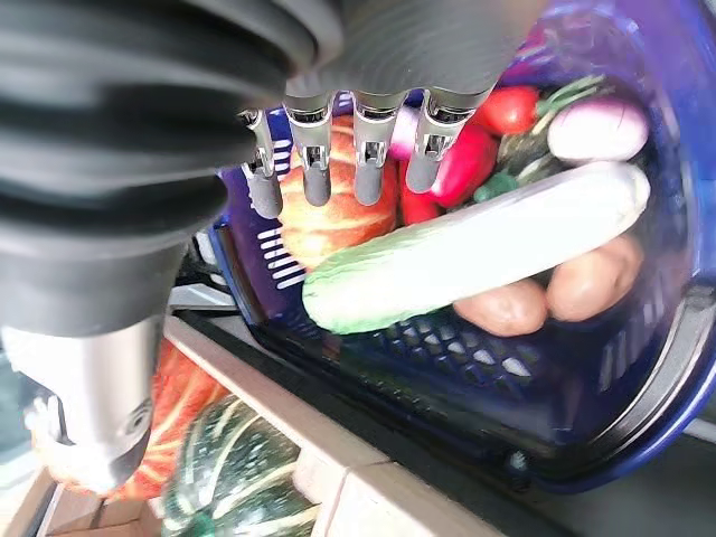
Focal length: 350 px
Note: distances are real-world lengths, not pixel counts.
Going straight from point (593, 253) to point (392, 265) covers 17.9 cm.
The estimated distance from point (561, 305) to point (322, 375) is 26.3 cm.
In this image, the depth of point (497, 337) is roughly 40.5 cm.
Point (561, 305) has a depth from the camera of 35.1 cm.
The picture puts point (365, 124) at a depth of 14.4 cm.
